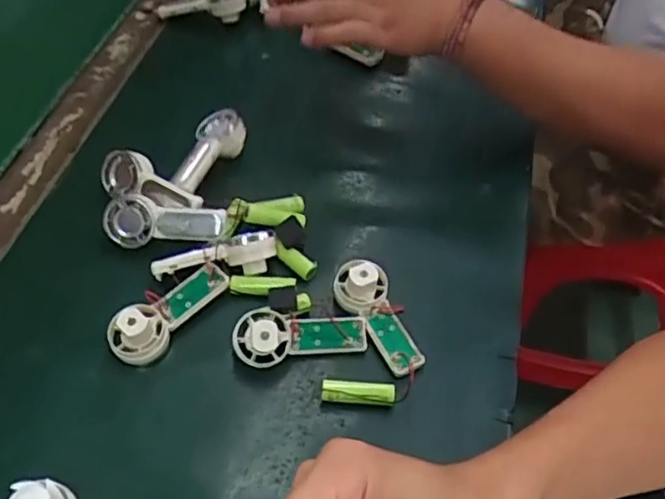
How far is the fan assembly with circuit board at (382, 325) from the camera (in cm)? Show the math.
Edge pixels: (348, 260), (402, 377)
True size ~ 9.3 cm
Size in pixels = sqrt((402 - 348)**2 + (377 - 260)**2) = 129 px
Focal length ~ 640 px
Depth = focal length * true size / size in pixels = 640 * 9.3 / 129 = 46.1 cm
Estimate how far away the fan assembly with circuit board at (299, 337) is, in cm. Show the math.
Edge pixels: (231, 343), (364, 320)
True size ~ 9.6 cm
Size in pixels = sqrt((364 - 231)**2 + (343 - 320)**2) = 135 px
Depth = focal length * true size / size in pixels = 640 * 9.6 / 135 = 45.5 cm
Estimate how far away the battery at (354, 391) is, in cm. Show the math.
Edge pixels: (321, 390), (396, 395)
True size ~ 5.2 cm
Size in pixels = sqrt((396 - 321)**2 + (395 - 390)**2) = 75 px
Depth = focal length * true size / size in pixels = 640 * 5.2 / 75 = 44.4 cm
